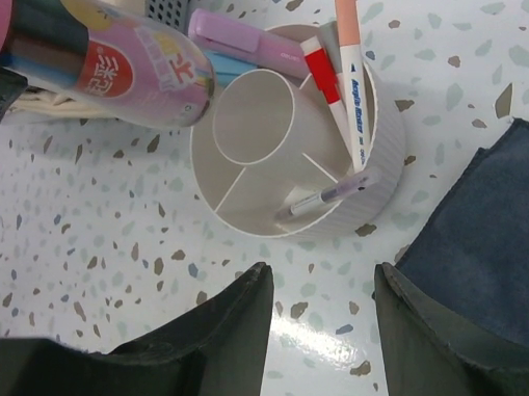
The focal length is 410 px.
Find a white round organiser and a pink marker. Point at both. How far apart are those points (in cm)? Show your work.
White round organiser: at (245, 199), depth ≈ 30.3 cm
Pink marker: at (217, 32), depth ≈ 26.7 cm
Difference across the image ≈ 10.8 cm
Depth difference = 30.3 - 26.7 = 3.6 cm
Straight-line distance = √(difference across the image² + depth difference²) = √(10.8² + 3.6²) = 11.4 cm
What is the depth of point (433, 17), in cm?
33.5
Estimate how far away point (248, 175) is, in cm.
28.9
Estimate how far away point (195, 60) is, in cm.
18.9
